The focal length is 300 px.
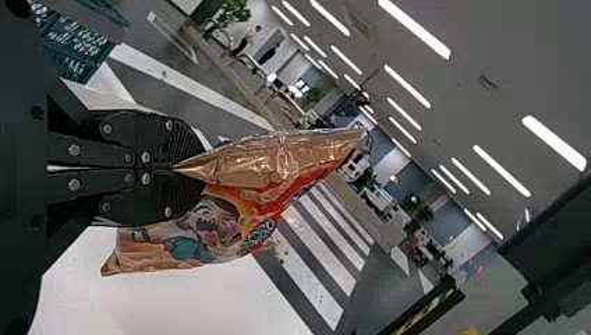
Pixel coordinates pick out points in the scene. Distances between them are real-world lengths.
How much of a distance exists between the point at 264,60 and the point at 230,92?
4505mm

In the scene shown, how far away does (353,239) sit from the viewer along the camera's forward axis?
4830mm

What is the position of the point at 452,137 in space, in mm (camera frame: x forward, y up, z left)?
(6579, 626, -3317)

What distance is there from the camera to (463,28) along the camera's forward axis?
3.170 metres

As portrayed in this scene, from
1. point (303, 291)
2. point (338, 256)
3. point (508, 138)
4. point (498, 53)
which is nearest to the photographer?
point (303, 291)

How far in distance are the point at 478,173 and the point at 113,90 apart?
744.5 centimetres

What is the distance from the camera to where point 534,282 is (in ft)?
3.868

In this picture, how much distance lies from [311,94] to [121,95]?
8223 mm

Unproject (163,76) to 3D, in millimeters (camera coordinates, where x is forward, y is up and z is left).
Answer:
(3664, 1096, 1660)

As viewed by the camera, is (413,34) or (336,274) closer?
(336,274)

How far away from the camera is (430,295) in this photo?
2.279 m

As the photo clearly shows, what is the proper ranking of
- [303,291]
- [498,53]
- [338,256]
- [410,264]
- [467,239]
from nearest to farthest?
[303,291], [498,53], [338,256], [410,264], [467,239]

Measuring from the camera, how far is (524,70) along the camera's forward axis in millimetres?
2890

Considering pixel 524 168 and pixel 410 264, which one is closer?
pixel 524 168

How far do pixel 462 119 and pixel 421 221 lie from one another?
7.461 metres

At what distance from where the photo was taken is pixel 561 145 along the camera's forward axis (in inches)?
129.67

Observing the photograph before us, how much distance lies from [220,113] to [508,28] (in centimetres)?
347.8

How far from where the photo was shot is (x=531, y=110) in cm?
331.0

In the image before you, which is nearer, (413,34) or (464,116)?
(413,34)

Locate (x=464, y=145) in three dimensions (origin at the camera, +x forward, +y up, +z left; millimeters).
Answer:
(6321, 426, -3453)

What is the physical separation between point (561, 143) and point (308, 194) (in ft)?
10.424

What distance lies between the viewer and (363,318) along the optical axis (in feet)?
9.178

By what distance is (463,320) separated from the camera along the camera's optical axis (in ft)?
6.976
